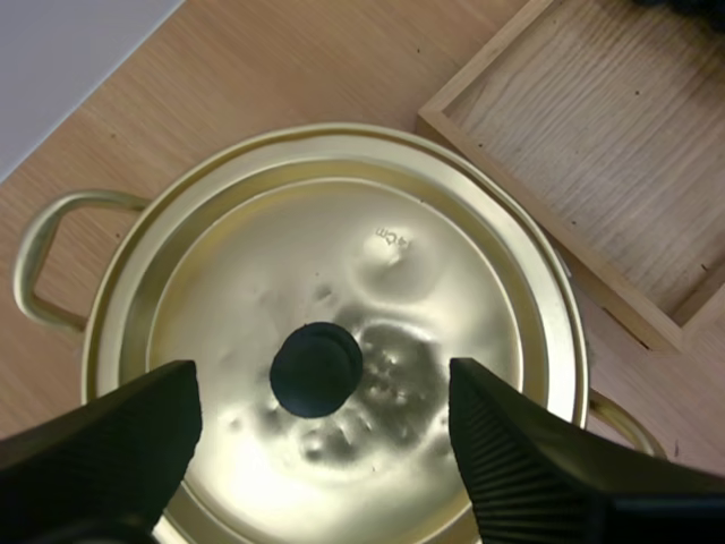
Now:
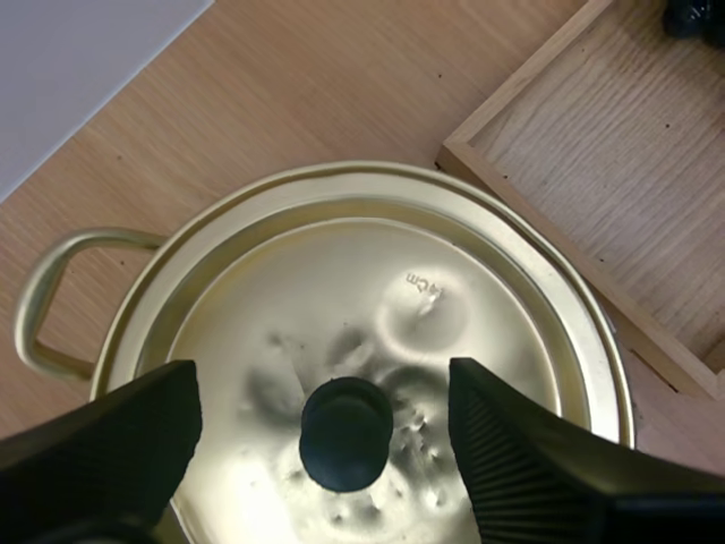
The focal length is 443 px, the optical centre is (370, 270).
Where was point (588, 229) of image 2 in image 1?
[560, 194]
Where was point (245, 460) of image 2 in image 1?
[226, 401]
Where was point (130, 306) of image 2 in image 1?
[120, 262]
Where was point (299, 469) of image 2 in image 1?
[275, 407]
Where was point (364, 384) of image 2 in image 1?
[334, 328]
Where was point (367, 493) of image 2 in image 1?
[338, 428]
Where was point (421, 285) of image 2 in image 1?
[390, 238]
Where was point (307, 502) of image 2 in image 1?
[283, 438]
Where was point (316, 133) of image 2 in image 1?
[300, 108]
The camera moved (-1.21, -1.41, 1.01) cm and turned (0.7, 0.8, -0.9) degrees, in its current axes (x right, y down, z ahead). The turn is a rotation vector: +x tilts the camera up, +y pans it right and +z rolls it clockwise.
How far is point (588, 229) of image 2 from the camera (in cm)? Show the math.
Same point in image 1: (560, 194)
Lens distortion: small
With the camera's turn undone = (560, 194) rotated by (-0.7, -0.8, 0.9) degrees = (553, 203)
Disparity in x = 553 - 588 = -35 px
Pixels from centre = 553 - 370 = 183 px
Depth = (focal length * move right - pixels from centre * move ahead) / disparity = (443 * (-1.21) - 183 * 1.01) / (-35) = (-536.03 - 184.83) / (-35) = -720.86 / (-35) = 20.6 cm
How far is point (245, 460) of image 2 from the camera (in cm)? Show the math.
Same point in image 1: (226, 401)
Lens distortion: small
With the camera's turn undone = (226, 401) rotated by (-0.7, -0.8, 0.9) degrees = (216, 405)
Disparity in y = 405 - 460 = -55 px
Pixels from centre = 405 - 270 = 135 px
Depth = (focal length * move down - pixels from centre * move ahead) / disparity = (443 * (-1.41) - 135 * 1.01) / (-55) = (-624.63 - 136.35) / (-55) = -760.98 / (-55) = 13.8 cm
